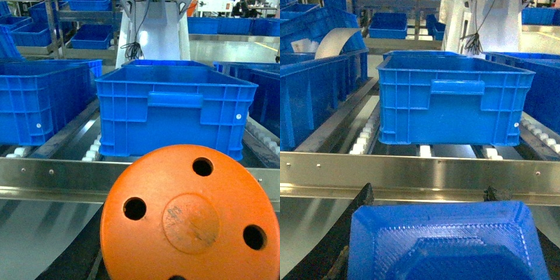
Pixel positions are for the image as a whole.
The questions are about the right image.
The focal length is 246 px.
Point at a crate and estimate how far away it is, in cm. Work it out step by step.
Location: (454, 105)
Opposite edges: (379, 97), (525, 99)
Size in pixels = sqrt((525 - 379)**2 + (99 - 97)**2) = 146 px
Real size ~ 29.7 cm
Distance from the camera = focal length * real size / size in pixels = 246 * 29.7 / 146 = 50.0 cm
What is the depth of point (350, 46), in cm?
94.7
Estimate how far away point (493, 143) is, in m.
0.530
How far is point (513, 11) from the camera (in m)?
1.447
